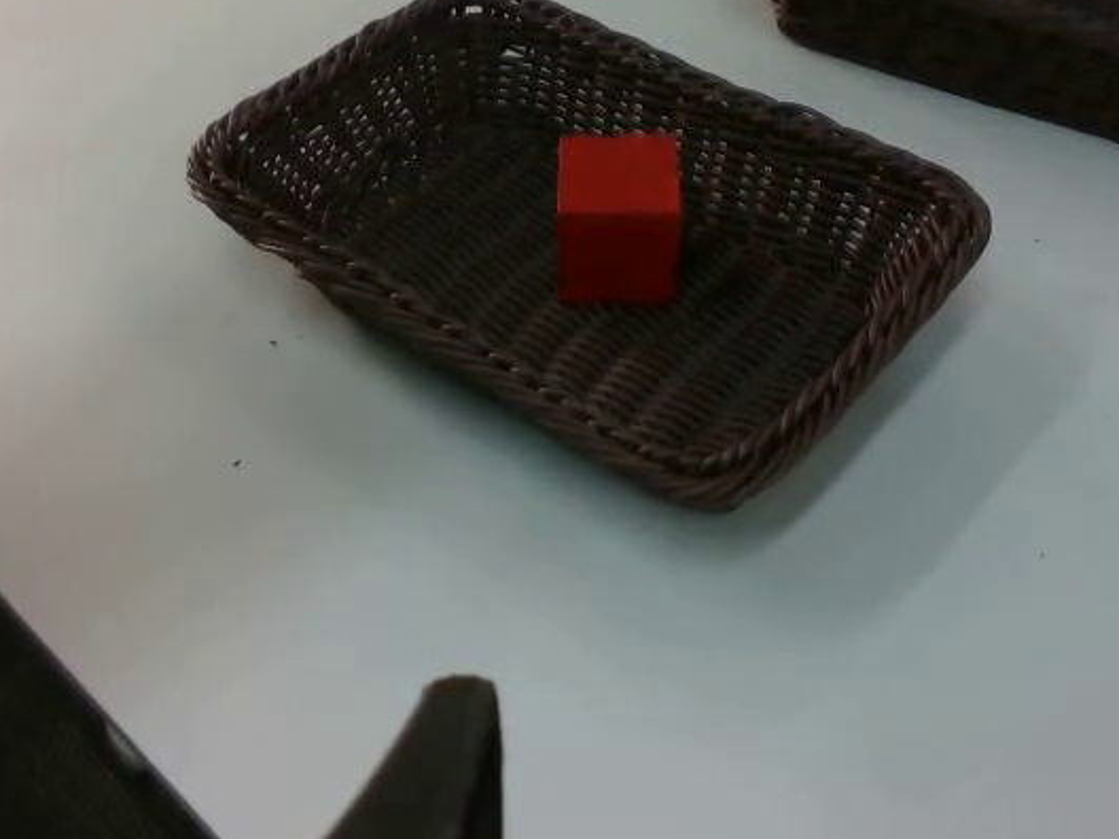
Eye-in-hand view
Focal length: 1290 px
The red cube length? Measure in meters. Approx. 0.067 meters.
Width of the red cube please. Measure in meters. Approx. 0.048 meters.
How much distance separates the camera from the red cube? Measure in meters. Approx. 0.504 meters.
